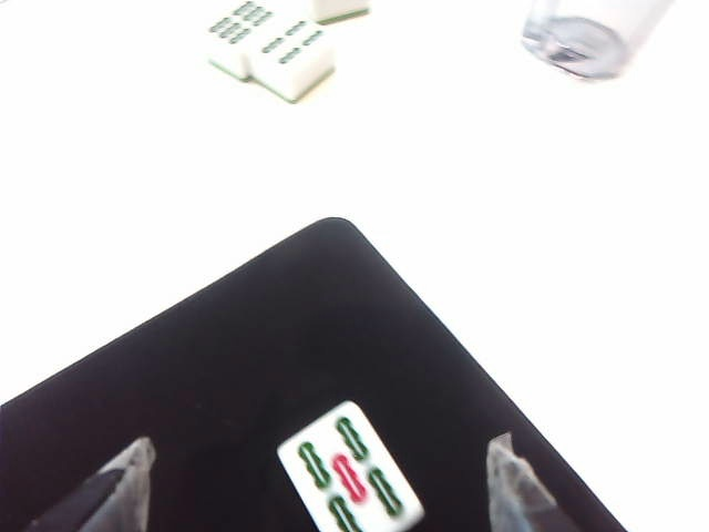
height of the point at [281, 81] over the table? 16 millimetres
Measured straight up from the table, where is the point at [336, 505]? 24 millimetres
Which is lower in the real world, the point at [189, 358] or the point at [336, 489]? the point at [189, 358]
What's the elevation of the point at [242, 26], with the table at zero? 22 millimetres
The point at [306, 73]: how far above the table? 18 millimetres
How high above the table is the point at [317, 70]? 15 millimetres
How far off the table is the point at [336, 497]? 24 millimetres
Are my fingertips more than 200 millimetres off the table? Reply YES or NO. NO
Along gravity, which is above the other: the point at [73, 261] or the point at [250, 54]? the point at [250, 54]
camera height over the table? 214 millimetres
